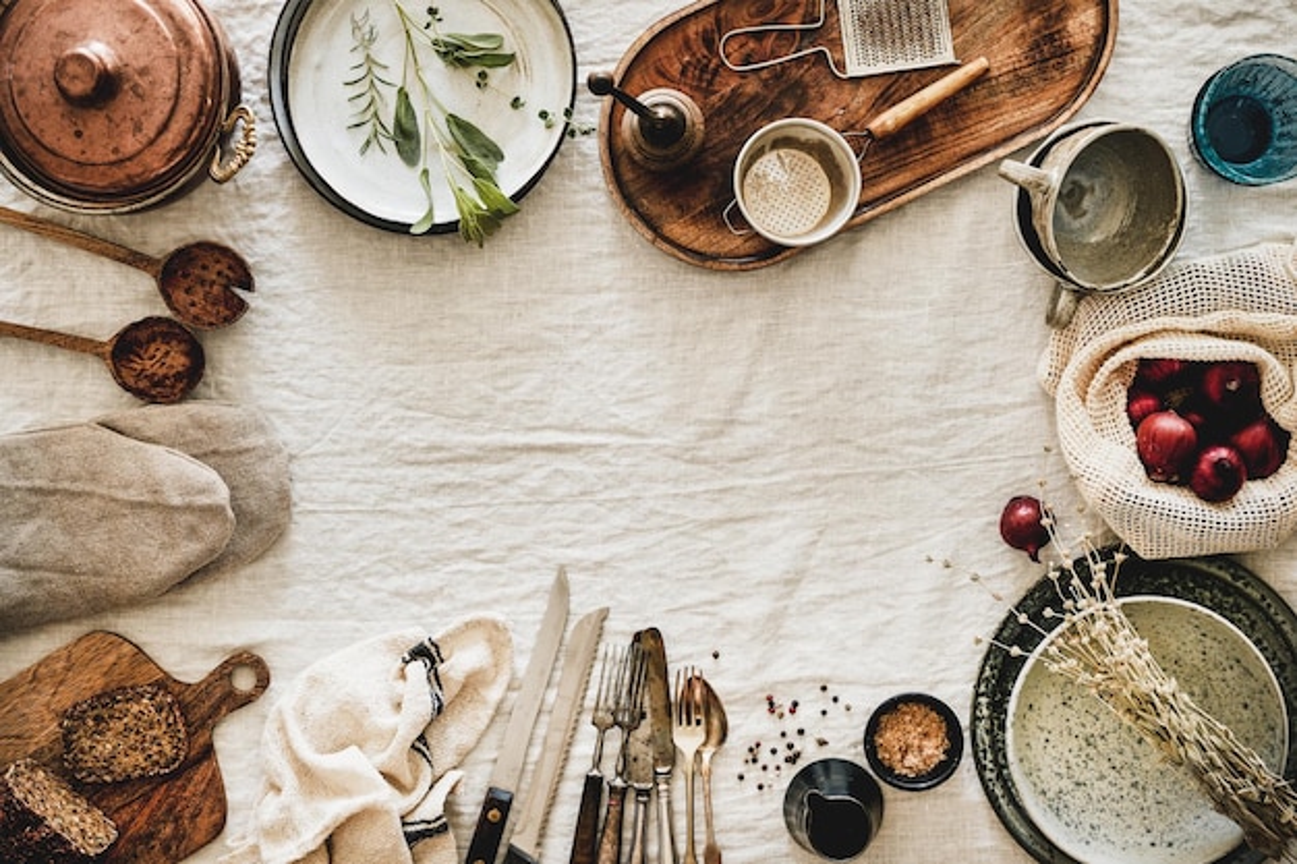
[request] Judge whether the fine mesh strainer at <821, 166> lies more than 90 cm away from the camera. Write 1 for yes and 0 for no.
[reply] 1
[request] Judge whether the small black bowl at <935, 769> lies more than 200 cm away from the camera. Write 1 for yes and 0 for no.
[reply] 0
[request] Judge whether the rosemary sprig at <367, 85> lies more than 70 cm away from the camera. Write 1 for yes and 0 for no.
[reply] 1
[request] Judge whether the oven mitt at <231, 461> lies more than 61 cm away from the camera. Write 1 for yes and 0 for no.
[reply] 1
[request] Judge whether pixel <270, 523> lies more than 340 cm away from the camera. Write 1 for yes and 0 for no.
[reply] 0
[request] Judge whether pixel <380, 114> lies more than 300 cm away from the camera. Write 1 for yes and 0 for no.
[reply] 0
